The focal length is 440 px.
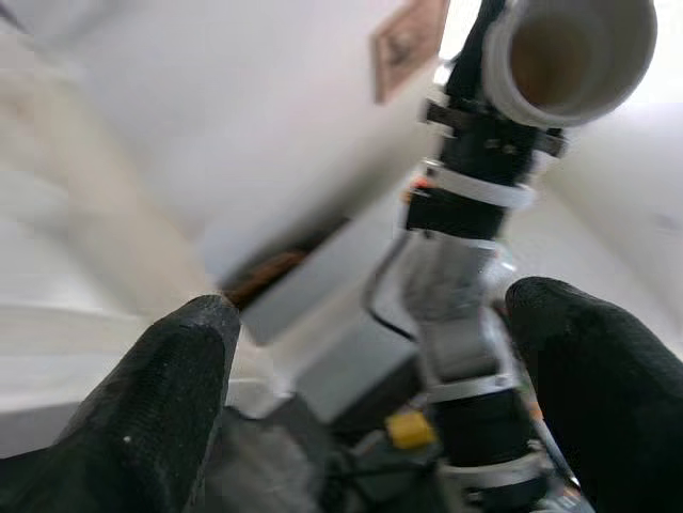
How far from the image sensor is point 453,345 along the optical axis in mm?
292

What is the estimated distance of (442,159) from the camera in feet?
0.823

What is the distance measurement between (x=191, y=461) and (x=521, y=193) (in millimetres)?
214

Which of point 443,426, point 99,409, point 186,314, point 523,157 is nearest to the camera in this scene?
point 99,409

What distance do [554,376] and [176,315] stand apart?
2.81 inches

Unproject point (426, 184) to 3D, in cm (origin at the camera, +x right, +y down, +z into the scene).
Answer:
(4.6, -4.3, 25.6)

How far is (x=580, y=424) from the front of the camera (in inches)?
2.87

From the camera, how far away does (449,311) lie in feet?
0.955

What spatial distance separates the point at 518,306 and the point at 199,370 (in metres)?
0.067

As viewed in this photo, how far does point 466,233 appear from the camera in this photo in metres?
0.254

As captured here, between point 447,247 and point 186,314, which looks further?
point 447,247

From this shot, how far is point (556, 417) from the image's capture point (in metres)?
0.079

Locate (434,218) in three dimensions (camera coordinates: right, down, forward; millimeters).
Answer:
(50, -23, 255)

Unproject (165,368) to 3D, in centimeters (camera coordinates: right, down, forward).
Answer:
(-2.8, 1.7, 6.8)

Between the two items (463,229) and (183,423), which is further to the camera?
(463,229)

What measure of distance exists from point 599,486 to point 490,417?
21.7 cm

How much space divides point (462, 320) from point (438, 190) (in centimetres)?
9.4

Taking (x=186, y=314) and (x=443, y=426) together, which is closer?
(x=186, y=314)

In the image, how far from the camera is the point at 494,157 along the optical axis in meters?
0.230

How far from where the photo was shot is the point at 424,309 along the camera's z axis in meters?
0.297

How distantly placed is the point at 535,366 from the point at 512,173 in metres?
0.168

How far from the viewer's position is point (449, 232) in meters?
0.257

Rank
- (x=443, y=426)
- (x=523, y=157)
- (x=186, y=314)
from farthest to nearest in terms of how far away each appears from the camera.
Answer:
(x=443, y=426)
(x=523, y=157)
(x=186, y=314)
